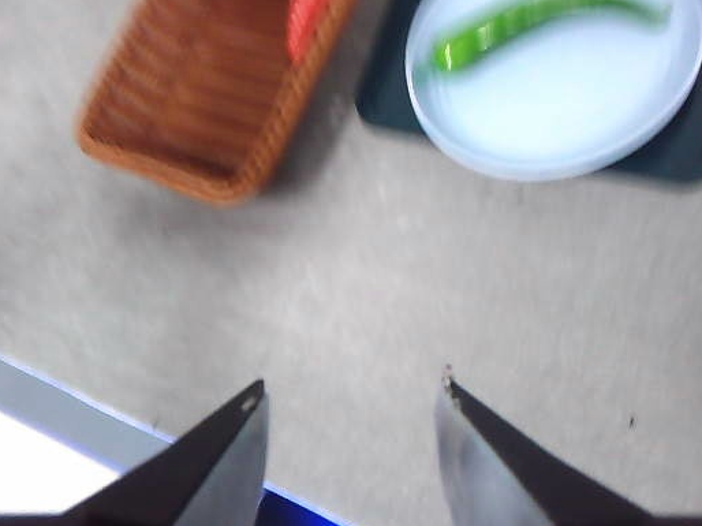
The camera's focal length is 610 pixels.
<question>How do the plate at pixel <560, 115> and the spot at <694, 488> compare, which is closer to the camera? Answer in a sentence.</question>
<answer>Comparing the plate at pixel <560, 115> with the spot at <694, 488>, the nearer to the camera is the spot at <694, 488>.</answer>
<question>How do the spot at <514, 482> and the spot at <604, 62> compare, which is closer to the camera? Answer in a sentence.</question>
<answer>Comparing the spot at <514, 482> with the spot at <604, 62>, the nearer to the camera is the spot at <514, 482>.</answer>
<question>How do the spot at <596, 317> and the spot at <7, 79> compare, which is closer to the camera? Answer in a sentence.</question>
<answer>Comparing the spot at <596, 317> with the spot at <7, 79>, the nearer to the camera is the spot at <596, 317>.</answer>
<question>How do the spot at <172, 381> and the spot at <515, 450> compare, which is closer to the camera? Answer in a sentence.</question>
<answer>Comparing the spot at <172, 381> with the spot at <515, 450>, the nearer to the camera is the spot at <515, 450>.</answer>
<question>Straight-line distance, the spot at <604, 62> to the plate at pixel <560, 115>? Answer in a sentence.</question>
<answer>The actual distance between the spot at <604, 62> and the plate at pixel <560, 115> is close to 48 millimetres.</answer>
